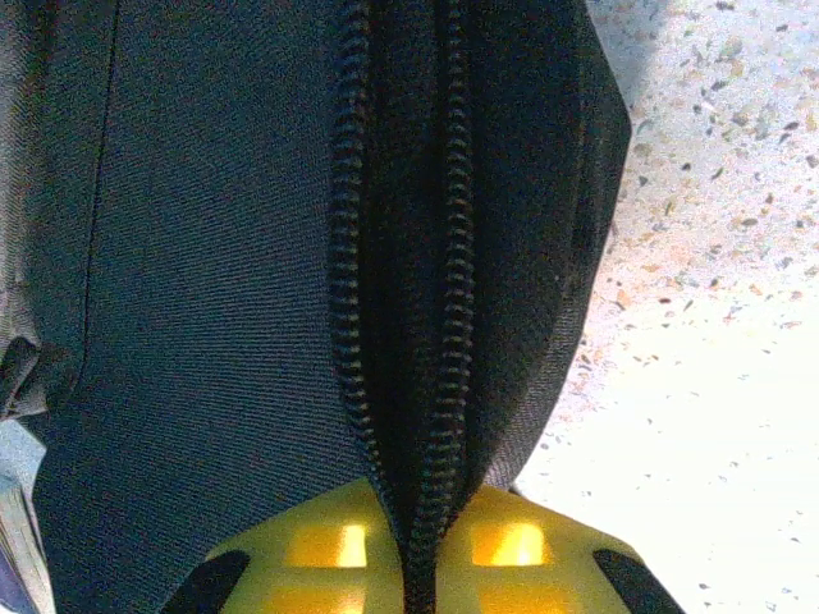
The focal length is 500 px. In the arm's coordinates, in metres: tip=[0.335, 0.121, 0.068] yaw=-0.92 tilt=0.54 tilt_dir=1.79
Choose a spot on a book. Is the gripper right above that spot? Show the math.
Book: pixel (27, 594)
Going straight down, the gripper lands at: (514, 392)
Error right in the image ≈ -0.348 m
Error up in the image ≈ -0.221 m
Image right, in the arm's axes = (cos(yaw), sin(yaw)) = (cos(-0.92), sin(-0.92)) = (0.606, -0.796)
Image up, in the arm's axes = (-sin(yaw), cos(yaw)) = (0.796, 0.606)
Move = error right × image right + error up × image up = -0.348 × (0.606, -0.796) + (-0.221) × (0.796, 0.606) = (-0.387, 0.143) m
Target = tip + move = (0.335, 0.121) + (-0.387, 0.143) = (-0.052, 0.264) m
Length of the move = √((-0.387)² + 0.143²) = 0.413 m
Lined up (within 0.02 m)? 0.413 ≥ 0.02, so no
